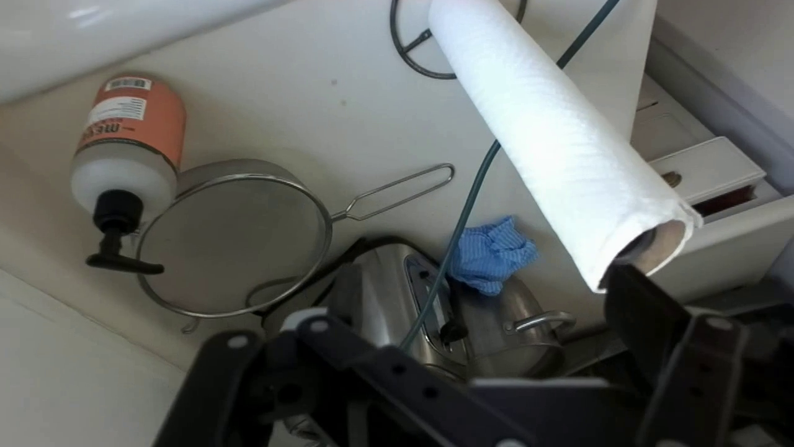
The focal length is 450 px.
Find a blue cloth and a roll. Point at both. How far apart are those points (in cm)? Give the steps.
Blue cloth: at (493, 255), depth ≈ 63.2 cm
Roll: at (533, 118), depth ≈ 25.7 cm
Difference in the image plane ≈ 11.4 cm
Depth difference = 63.2 - 25.7 = 37.5 cm
Straight-line distance = √(difference in the image plane² + depth difference²) = √(11.4² + 37.5²) = 39.2 cm
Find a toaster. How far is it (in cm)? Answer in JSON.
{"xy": [384, 286], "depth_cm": 55.8}
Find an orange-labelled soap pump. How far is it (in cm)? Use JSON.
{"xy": [130, 133], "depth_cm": 31.2}
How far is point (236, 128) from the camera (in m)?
0.43
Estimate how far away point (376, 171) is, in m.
0.51
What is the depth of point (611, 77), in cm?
50.1
